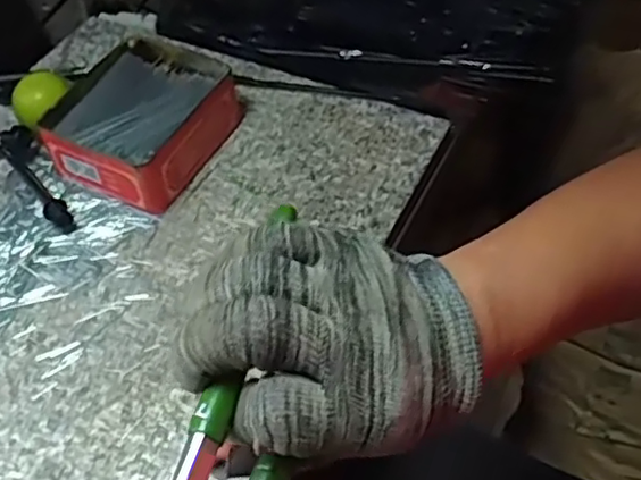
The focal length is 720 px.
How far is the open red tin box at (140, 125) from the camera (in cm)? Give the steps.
Edge pixels: (199, 52), (85, 186)
True size: about 13.0 cm
Apparent size = sqrt((199 - 85)^2 + (186 - 52)^2) = 176 px
Distance = focal length * true size / apparent size = 720 * 13.0 / 176 = 53.2 cm
